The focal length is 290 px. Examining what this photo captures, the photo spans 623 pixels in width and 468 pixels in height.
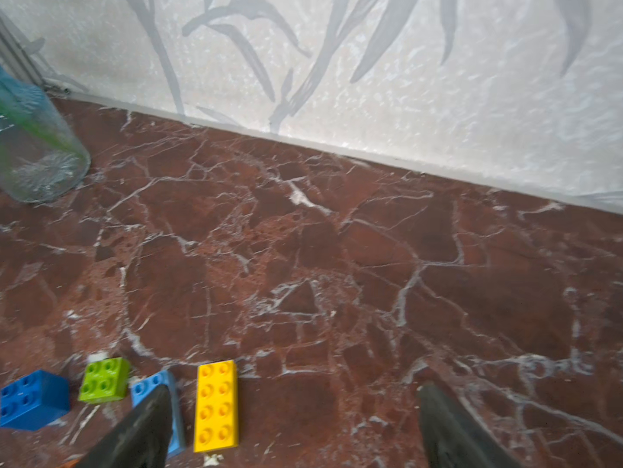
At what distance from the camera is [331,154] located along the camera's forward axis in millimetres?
467

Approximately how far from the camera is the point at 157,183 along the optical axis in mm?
435

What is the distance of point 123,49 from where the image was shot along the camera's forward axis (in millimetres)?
506

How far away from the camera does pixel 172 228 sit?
1.272 feet

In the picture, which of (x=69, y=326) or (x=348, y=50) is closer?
(x=69, y=326)

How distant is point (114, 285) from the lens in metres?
0.340

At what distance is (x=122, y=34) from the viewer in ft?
1.587

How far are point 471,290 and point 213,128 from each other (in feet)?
1.514

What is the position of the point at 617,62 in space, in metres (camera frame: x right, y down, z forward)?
(0.319, -0.167, 0.324)

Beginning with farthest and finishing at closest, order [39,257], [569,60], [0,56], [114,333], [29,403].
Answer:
1. [0,56]
2. [39,257]
3. [569,60]
4. [114,333]
5. [29,403]

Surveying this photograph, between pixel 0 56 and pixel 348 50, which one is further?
pixel 0 56

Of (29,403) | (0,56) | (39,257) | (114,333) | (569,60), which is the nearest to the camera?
(29,403)

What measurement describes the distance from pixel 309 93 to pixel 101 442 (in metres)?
0.466

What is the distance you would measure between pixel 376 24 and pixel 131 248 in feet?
1.342

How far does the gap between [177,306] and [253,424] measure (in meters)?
0.144

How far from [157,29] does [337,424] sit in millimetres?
577

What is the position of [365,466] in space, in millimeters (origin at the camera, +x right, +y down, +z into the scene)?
(44, 180, 249)

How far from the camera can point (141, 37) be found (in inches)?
18.79

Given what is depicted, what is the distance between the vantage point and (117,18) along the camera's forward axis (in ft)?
1.532

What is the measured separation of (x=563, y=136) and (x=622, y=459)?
0.322m

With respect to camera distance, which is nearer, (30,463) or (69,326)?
(30,463)

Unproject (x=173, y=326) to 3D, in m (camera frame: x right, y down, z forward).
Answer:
(-0.152, 0.095, 0.313)

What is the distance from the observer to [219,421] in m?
0.247
